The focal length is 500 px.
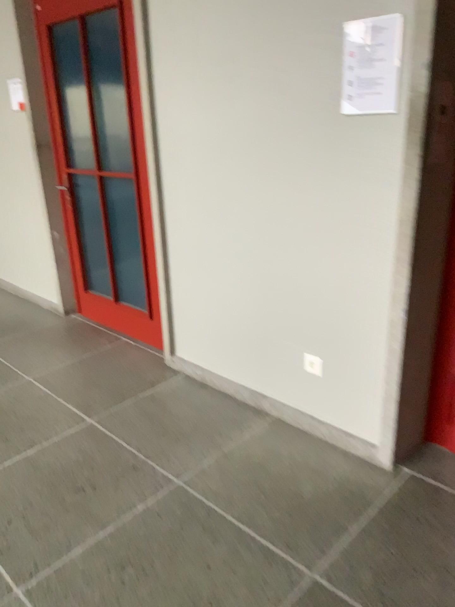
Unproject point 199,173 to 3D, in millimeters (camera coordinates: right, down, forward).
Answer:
(-136, -615, 2494)

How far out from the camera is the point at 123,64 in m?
2.72

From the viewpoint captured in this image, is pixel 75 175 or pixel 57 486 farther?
pixel 75 175

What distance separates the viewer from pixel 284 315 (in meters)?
2.34

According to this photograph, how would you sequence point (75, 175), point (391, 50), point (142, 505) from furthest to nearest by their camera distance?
point (75, 175) → point (142, 505) → point (391, 50)

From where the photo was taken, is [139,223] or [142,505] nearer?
[142,505]

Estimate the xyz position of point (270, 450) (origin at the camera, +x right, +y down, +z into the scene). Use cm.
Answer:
(20, 70, 227)

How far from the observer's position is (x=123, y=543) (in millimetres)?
1792

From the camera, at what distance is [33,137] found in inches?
143

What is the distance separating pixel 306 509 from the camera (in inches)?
75.3

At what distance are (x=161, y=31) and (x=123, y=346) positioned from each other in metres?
1.89

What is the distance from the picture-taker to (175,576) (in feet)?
5.44

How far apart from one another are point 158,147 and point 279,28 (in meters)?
0.93

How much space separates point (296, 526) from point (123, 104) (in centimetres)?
234

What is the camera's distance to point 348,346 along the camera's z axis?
84.0 inches

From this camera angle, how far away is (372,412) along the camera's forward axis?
2.12 meters

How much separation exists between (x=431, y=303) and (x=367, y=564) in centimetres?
96

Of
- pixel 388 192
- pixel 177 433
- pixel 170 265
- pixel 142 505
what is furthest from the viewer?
pixel 170 265

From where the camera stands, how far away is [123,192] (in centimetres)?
306

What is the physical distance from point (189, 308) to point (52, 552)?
1.42m

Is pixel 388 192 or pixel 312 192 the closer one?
pixel 388 192

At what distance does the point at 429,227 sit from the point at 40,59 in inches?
107

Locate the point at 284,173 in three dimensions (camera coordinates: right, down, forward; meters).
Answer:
(0.25, -0.52, 2.13)
